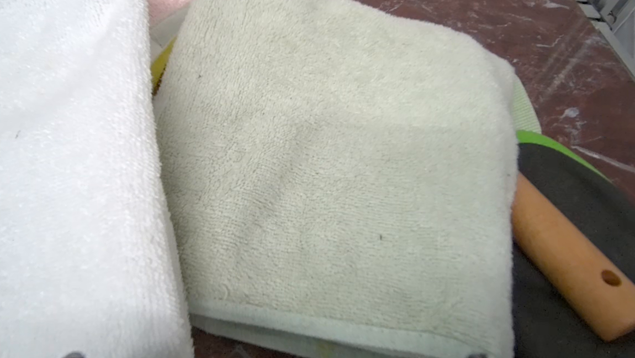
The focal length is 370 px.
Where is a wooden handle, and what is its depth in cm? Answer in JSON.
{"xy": [598, 290], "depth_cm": 15.2}
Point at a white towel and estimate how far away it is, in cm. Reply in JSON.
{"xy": [337, 136], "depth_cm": 18.3}
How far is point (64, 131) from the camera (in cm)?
15.5
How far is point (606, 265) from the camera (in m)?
0.157
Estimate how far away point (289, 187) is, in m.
0.167
